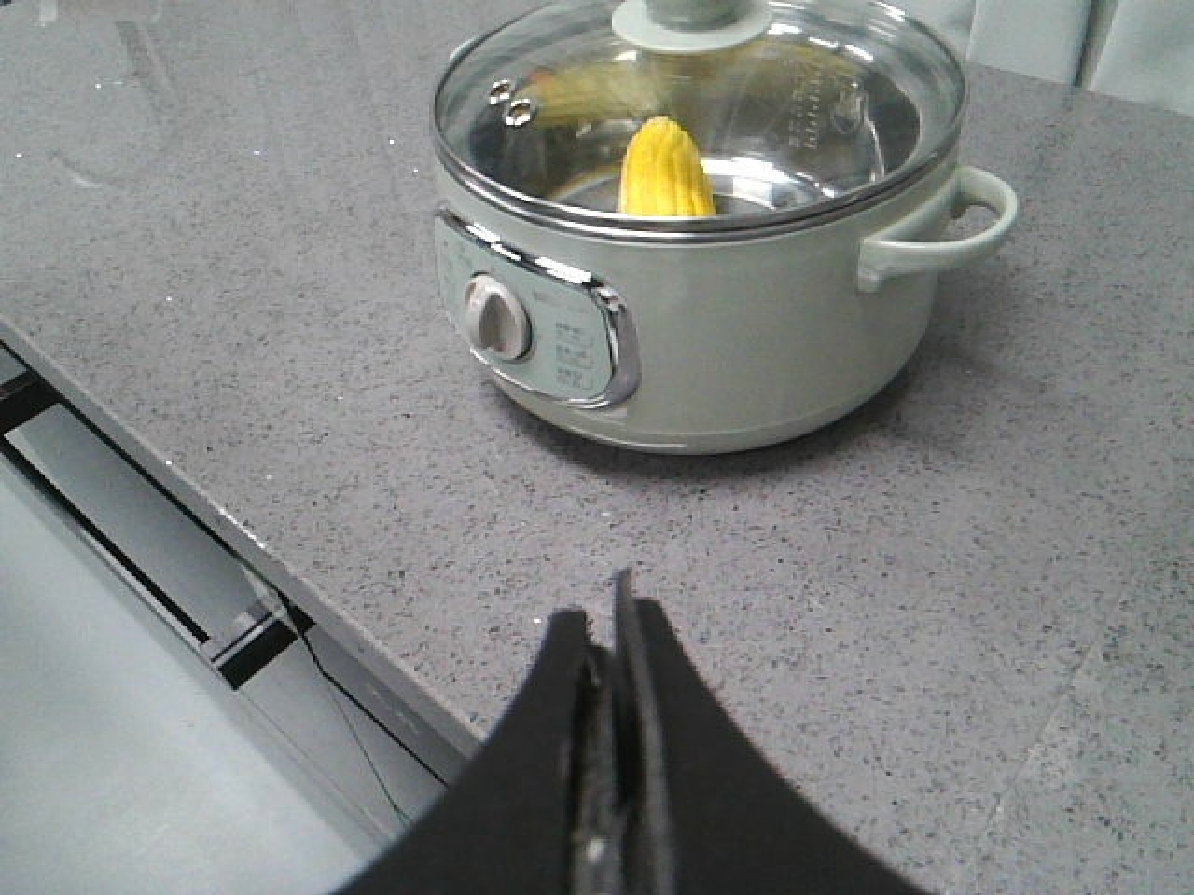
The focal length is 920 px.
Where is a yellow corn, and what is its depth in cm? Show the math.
Location: (665, 185)
Opposite edges: (624, 165), (700, 165)
Span in pixels = 700 - 624 = 76 px
Real span ≈ 4.0 cm
Depth = focal length · real span / span in pixels = 920 · 4.0 / 76 = 48.4 cm
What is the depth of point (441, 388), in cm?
49.2
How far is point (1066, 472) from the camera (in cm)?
42.1
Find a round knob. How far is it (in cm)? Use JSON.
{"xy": [495, 316], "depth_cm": 39.4}
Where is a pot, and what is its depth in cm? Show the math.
Location: (735, 327)
Opposite edges: (435, 226), (1010, 226)
Span in pixels = 1010 - 435 = 575 px
Real span ≈ 23.4 cm
Depth = focal length · real span / span in pixels = 920 · 23.4 / 575 = 37.4 cm
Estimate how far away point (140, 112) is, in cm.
75.4
